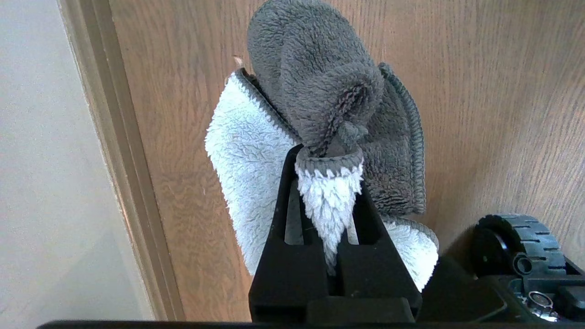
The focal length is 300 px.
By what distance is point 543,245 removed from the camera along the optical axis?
1.239 ft

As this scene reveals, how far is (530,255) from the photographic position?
368mm

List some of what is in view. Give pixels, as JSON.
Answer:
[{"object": "baseboard", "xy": [124, 160]}, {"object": "cloth", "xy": [319, 114]}]

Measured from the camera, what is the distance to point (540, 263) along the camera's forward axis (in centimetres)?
36.2

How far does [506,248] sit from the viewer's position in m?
0.400
